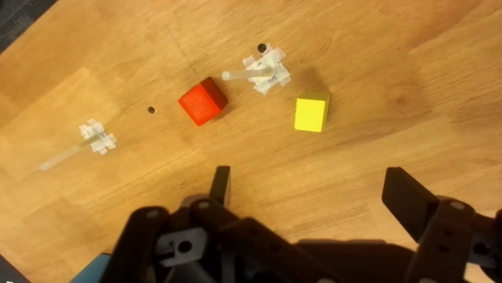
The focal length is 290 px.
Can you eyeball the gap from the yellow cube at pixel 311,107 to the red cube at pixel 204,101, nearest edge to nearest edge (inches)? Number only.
3.1

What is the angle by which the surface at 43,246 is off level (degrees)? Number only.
0

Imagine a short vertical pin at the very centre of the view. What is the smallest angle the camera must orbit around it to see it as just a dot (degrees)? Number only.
30

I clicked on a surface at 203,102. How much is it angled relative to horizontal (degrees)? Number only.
0

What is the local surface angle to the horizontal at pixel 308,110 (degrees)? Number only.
10

